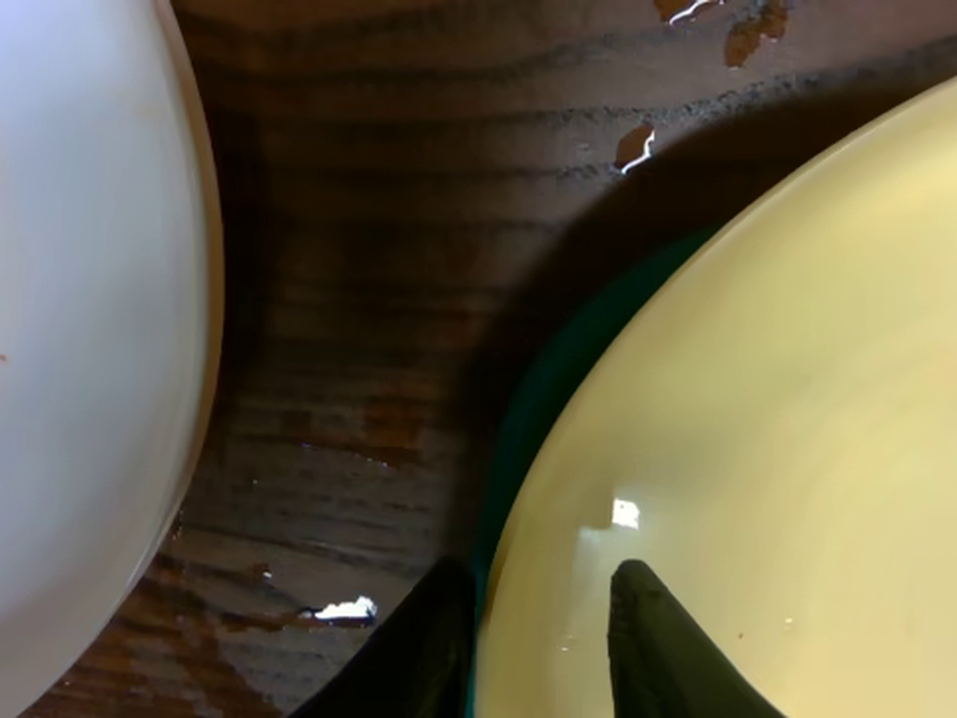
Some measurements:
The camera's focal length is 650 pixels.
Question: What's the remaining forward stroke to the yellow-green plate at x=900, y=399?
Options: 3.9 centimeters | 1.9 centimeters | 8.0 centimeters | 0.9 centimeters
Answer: 1.9 centimeters

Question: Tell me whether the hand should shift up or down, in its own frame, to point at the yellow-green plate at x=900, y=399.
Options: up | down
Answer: up

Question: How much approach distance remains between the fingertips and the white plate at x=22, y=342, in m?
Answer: 0.025 meters.

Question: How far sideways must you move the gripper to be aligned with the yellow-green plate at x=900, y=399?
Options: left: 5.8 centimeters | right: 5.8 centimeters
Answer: right: 5.8 centimeters

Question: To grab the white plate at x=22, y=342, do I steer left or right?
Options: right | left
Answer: left

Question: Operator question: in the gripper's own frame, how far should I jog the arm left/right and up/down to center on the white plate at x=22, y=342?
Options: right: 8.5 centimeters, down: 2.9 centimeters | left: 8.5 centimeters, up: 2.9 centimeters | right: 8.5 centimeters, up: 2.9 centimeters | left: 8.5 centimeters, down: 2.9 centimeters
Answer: left: 8.5 centimeters, up: 2.9 centimeters

